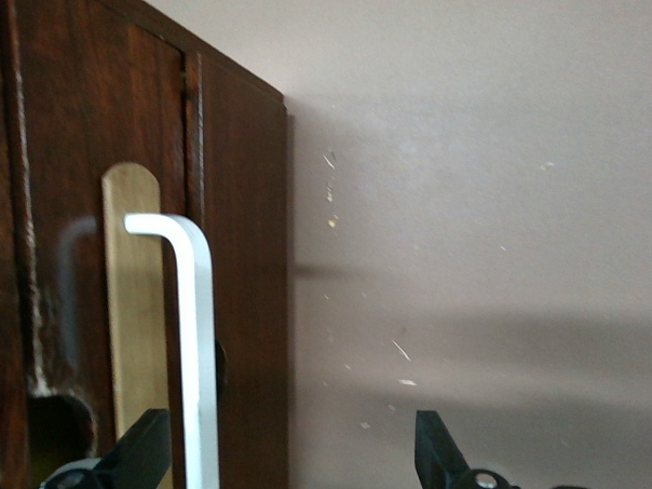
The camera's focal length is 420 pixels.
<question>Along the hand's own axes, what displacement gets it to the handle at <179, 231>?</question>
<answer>Left: 0.042 m, up: 0.075 m and back: 0.001 m.</answer>
